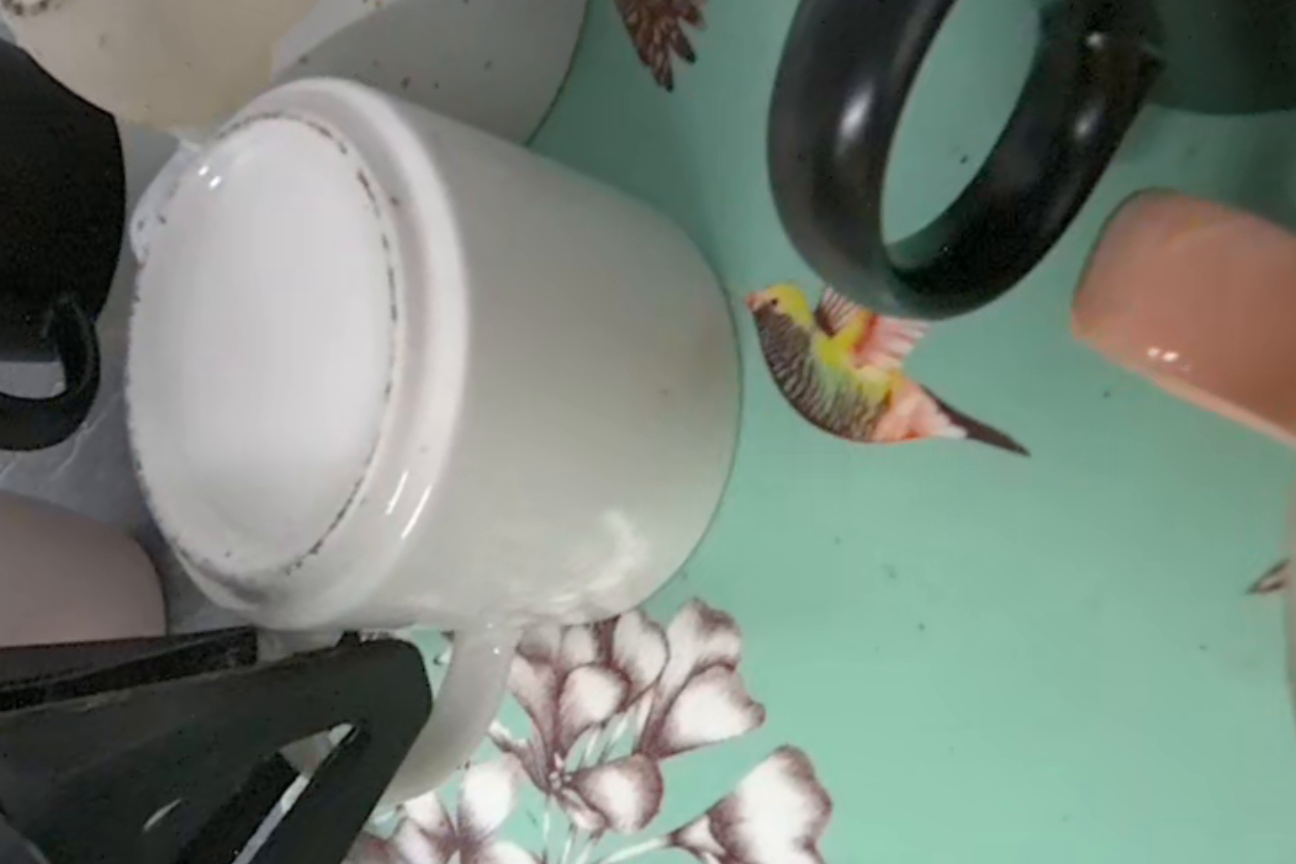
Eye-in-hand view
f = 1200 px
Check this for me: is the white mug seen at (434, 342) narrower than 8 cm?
nope

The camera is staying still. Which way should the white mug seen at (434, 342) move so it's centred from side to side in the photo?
right

